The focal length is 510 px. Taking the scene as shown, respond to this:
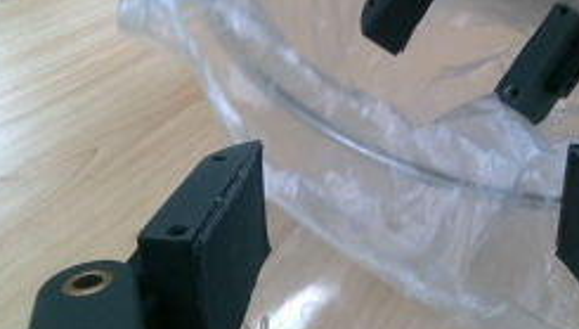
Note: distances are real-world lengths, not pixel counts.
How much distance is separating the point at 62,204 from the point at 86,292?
230 millimetres

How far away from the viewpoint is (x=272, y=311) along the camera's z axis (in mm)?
250

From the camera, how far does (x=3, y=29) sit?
376 mm

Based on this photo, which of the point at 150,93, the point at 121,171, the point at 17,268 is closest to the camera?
the point at 17,268

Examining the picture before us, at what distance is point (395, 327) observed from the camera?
24.8 cm

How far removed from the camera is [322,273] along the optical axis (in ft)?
0.873

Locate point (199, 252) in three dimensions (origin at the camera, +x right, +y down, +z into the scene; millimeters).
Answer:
(-11, 12, 71)

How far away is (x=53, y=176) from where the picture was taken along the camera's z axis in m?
0.294

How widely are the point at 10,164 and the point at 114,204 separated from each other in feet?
0.200

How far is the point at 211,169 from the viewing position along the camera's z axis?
9.3cm

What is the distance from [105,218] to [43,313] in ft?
0.727

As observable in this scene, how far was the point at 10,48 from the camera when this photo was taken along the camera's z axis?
1.188ft

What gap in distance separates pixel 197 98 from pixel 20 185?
0.369 ft

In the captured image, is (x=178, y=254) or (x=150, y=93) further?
(x=150, y=93)

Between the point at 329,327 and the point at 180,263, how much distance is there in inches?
7.45

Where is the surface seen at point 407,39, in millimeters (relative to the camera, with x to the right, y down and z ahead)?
(47, -50, 198)

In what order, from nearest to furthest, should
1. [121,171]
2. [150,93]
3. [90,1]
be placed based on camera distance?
[121,171] < [150,93] < [90,1]

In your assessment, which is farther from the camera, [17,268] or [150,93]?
[150,93]

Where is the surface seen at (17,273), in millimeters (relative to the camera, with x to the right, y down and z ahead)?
(-121, 49, 254)

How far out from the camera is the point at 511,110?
0.143 m

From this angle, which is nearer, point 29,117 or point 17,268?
point 17,268

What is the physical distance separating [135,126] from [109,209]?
6.2 cm

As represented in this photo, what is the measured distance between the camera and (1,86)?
337 millimetres
